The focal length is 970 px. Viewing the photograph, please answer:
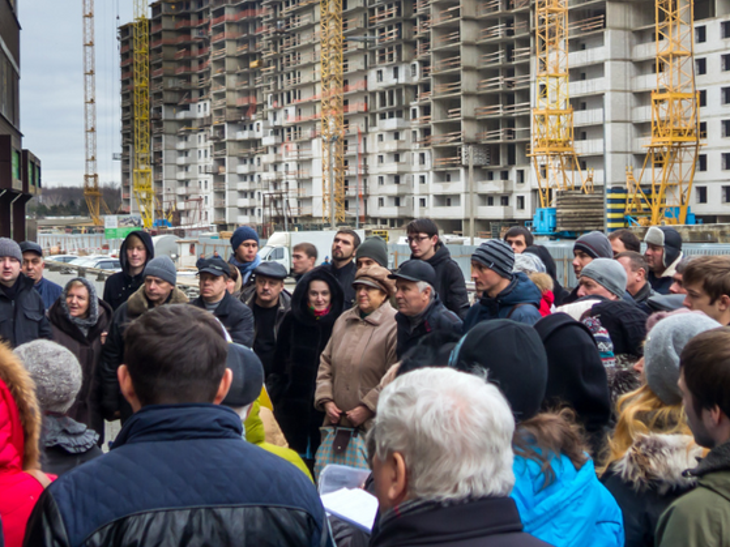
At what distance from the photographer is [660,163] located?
69.3m

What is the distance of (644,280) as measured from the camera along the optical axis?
25.9ft

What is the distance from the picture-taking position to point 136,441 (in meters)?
2.68

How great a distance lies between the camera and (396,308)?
6.56 metres

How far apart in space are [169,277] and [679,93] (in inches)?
2543

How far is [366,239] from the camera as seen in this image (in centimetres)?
743

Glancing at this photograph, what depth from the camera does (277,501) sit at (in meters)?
2.66

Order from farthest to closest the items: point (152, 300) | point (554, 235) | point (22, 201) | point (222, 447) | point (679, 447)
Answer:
point (554, 235) > point (22, 201) > point (152, 300) > point (679, 447) > point (222, 447)

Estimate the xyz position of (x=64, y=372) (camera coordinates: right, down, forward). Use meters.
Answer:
(-1.16, 0.38, 3.78)

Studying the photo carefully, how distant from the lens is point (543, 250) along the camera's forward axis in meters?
10.1

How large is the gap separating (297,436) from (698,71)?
6673cm

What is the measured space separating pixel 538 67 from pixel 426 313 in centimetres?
7355

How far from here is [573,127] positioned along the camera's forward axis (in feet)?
245

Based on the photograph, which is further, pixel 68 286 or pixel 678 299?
pixel 68 286

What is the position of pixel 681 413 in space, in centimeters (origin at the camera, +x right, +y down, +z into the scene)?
(115, 51, 356)

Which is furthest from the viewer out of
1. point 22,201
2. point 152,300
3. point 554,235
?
point 554,235

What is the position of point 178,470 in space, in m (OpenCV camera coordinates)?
(-0.49, 0.52, 2.60)

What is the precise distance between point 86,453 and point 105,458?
4.55 feet

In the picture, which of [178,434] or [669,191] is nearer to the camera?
[178,434]

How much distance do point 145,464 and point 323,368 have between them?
13.5 ft

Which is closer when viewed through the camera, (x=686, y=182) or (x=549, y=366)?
(x=549, y=366)

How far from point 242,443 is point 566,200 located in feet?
189

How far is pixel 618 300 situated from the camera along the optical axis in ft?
19.3
